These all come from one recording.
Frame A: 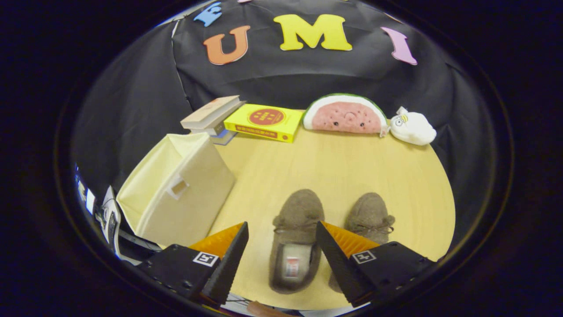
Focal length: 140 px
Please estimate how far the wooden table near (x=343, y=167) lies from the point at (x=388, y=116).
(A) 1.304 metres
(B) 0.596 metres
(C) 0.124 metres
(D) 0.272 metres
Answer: B
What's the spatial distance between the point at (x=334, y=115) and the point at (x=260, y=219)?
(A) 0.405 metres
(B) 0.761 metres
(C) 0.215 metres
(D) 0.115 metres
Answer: A
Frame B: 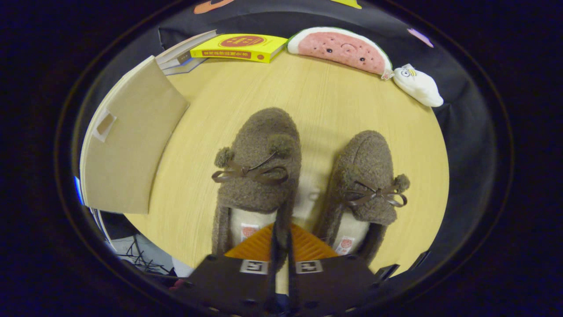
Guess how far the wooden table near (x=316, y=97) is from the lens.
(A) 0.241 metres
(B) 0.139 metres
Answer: A
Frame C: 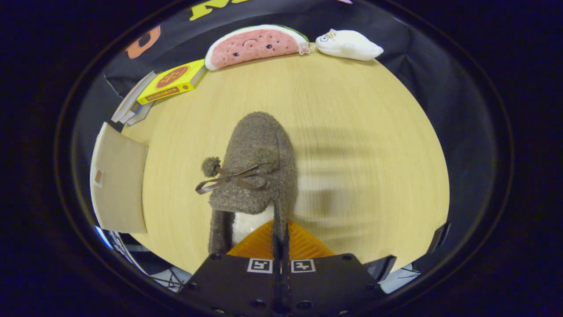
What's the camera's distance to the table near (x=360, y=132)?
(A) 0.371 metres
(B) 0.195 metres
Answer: B
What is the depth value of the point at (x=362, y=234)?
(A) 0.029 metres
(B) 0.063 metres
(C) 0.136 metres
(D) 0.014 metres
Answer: C
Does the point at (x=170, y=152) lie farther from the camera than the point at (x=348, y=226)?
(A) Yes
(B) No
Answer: A
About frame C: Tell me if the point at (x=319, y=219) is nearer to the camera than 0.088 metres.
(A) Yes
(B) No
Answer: B
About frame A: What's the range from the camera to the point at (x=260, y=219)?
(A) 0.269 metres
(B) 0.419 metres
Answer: A
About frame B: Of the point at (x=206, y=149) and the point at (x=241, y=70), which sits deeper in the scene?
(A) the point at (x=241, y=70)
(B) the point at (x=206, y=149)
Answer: A
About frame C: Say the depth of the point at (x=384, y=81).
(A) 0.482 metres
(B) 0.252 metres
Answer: B
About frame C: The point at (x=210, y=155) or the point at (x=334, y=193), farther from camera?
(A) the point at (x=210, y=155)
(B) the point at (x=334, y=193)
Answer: A
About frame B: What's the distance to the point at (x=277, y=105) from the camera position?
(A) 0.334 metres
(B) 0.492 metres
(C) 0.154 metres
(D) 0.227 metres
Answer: D
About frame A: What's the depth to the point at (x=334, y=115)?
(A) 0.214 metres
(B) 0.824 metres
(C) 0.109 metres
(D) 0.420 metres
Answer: D
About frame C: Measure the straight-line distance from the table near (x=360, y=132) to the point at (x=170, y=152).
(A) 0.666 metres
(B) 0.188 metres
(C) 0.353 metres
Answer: C
